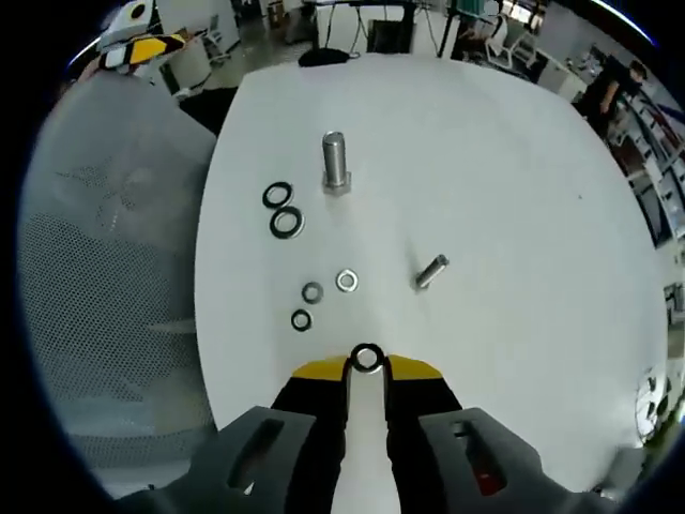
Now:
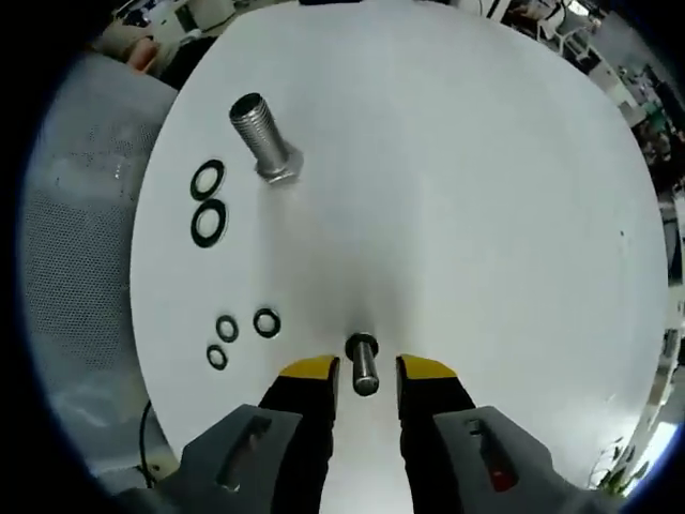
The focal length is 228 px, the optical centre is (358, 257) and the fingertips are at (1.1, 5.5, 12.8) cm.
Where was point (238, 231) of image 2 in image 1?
[312, 227]
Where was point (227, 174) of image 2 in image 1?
[294, 190]
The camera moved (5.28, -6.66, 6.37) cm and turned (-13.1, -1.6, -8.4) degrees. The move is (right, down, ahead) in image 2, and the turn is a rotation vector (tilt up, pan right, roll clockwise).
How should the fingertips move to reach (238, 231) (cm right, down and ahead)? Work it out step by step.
Same point in image 1: (312, 227)
Lens distortion: too large to triangulate
Depth ≈ 13.7 cm
Right of the camera ≈ -8.1 cm
Down from the camera ≈ -1.7 cm
Offset = (right, down, depth) − fingertips = (-8.1, -1.7, 13.7) − (1.1, 5.5, 12.8) = (-9.2, -7.2, 0.9) cm
Would the fingertips close on that exact spot? no
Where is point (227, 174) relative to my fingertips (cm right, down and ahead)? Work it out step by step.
Same point in image 1: (294, 190)
Lens distortion: too large to triangulate
Depth ≈ 14.3 cm
Right of the camera ≈ -9.9 cm
Down from the camera ≈ -6.3 cm
Offset = (right, down, depth) − fingertips = (-9.9, -6.3, 14.3) − (1.1, 5.5, 12.8) = (-11.0, -11.8, 1.5) cm
Would the fingertips close on that exact spot? no
